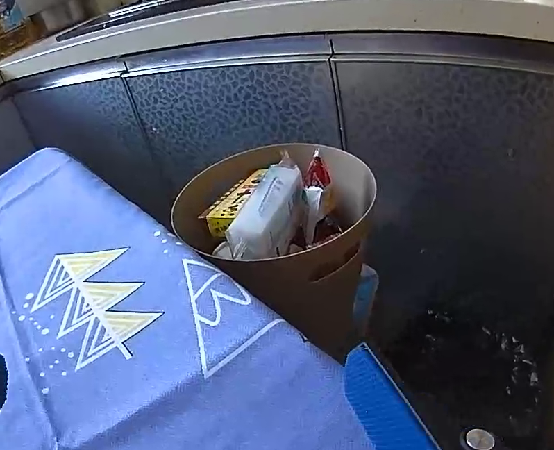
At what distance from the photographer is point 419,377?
70.4 cm

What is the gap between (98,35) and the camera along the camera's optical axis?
2.099 feet

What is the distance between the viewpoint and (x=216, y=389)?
0.235 meters

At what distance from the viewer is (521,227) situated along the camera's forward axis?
1.776 ft

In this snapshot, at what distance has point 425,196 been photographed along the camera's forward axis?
1.934ft

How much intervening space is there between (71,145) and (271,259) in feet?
2.321

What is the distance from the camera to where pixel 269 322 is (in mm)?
262

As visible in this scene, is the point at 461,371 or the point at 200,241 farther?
the point at 461,371

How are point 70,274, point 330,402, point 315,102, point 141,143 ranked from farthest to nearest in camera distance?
1. point 141,143
2. point 315,102
3. point 70,274
4. point 330,402

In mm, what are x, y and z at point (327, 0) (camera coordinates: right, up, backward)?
(73, 265, -463)

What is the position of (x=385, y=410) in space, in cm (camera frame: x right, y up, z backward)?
(2.8, -4.3, -9.5)

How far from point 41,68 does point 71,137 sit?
0.567 feet

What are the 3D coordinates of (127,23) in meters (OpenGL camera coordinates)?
(-0.248, 0.363, -0.670)

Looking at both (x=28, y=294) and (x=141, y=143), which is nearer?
(x=28, y=294)

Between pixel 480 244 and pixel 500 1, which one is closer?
pixel 500 1

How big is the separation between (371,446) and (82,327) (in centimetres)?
21.4

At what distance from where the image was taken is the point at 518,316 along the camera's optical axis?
0.623m

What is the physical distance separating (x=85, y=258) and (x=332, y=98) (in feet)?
1.253

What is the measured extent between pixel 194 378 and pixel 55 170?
0.365 metres

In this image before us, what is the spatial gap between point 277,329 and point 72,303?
0.166m

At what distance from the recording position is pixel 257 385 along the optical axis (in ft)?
0.765

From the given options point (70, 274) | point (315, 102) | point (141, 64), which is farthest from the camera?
point (141, 64)

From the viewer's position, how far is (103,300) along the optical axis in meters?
0.302
